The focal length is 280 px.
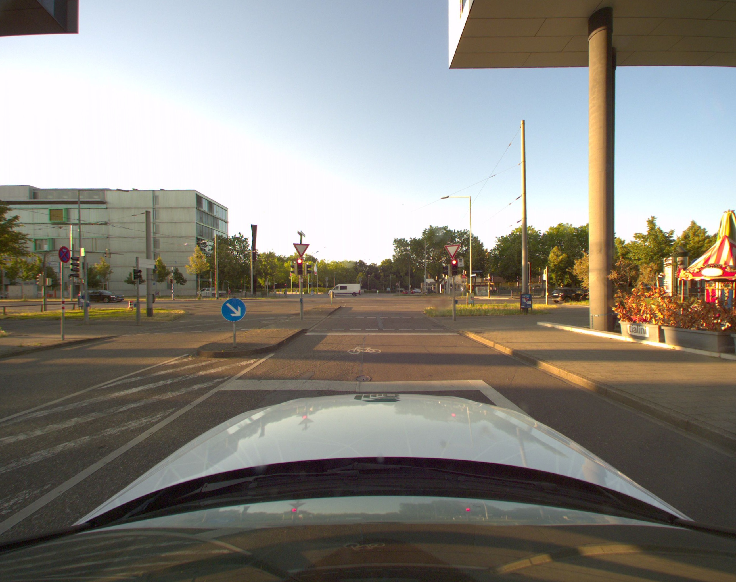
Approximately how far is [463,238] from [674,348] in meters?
66.7

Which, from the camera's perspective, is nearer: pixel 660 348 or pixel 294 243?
pixel 660 348

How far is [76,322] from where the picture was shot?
1492cm

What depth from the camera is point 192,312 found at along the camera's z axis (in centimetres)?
2060

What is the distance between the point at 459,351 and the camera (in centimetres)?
713

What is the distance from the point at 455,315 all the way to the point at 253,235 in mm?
66857

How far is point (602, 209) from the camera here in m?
9.21

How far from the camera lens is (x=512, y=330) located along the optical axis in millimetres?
9665

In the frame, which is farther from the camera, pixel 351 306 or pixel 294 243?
pixel 351 306

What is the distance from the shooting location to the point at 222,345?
7.18m

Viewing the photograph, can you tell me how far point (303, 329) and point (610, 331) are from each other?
10640mm

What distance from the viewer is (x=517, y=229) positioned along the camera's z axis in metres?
72.4

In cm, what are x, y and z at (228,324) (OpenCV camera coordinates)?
(-711, 172, 1350)

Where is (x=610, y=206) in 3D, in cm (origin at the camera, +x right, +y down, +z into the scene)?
(793, -274, 921)

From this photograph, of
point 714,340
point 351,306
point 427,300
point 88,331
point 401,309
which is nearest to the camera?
point 714,340

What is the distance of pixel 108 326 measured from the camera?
45.1 ft

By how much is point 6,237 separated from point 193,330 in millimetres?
27254

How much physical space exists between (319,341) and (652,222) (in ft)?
96.6

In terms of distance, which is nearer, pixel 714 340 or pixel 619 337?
pixel 714 340

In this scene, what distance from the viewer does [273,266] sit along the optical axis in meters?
62.4

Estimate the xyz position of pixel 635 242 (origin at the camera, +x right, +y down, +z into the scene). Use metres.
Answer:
(22.39, -3.93, 23.47)

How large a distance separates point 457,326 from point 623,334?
5566mm

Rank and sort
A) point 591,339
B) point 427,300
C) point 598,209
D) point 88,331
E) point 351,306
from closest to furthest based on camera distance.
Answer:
point 591,339
point 598,209
point 88,331
point 351,306
point 427,300
